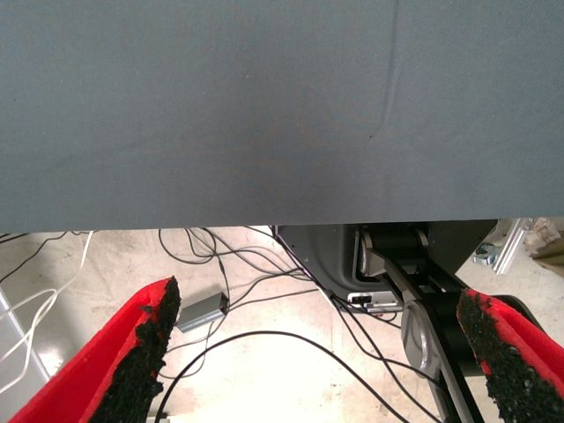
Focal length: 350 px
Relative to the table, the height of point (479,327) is sixteen centimetres.
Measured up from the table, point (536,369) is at eighteen centimetres.
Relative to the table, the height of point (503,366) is seventeen centimetres.
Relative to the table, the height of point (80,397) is eighteen centimetres.
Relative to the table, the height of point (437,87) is zero centimetres.
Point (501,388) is seventeen centimetres above the table.
